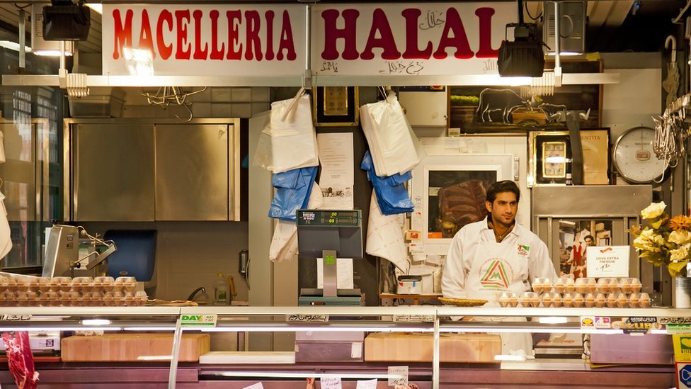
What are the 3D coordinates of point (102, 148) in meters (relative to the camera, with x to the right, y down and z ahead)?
(-2.21, -0.42, 6.74)

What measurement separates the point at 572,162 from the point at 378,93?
201 cm

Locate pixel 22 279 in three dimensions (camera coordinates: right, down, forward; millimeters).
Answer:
(-1652, 434, 3789)

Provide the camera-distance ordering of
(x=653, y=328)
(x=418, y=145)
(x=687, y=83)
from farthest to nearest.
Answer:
(x=687, y=83), (x=418, y=145), (x=653, y=328)

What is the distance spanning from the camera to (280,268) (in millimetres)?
6453

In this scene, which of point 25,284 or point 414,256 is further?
point 414,256

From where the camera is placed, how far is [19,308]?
11.9 ft

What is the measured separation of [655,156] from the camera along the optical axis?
628 centimetres

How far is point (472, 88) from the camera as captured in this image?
6641 mm

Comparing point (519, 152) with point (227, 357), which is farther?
point (519, 152)

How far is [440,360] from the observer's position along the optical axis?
3494 millimetres

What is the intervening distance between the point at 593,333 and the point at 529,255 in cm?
179

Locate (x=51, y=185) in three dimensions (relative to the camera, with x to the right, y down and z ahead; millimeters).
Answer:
(-2671, -77, 6730)

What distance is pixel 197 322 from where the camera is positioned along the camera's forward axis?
350cm

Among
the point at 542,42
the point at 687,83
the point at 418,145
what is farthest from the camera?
the point at 687,83

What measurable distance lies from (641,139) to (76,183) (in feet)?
16.4

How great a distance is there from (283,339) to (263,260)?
2949 mm

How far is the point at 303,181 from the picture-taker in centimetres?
496

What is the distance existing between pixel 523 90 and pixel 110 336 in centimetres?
289

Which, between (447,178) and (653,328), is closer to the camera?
(653,328)

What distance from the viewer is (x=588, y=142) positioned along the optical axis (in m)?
6.41

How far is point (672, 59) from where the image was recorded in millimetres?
6145

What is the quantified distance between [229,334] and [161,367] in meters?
0.37
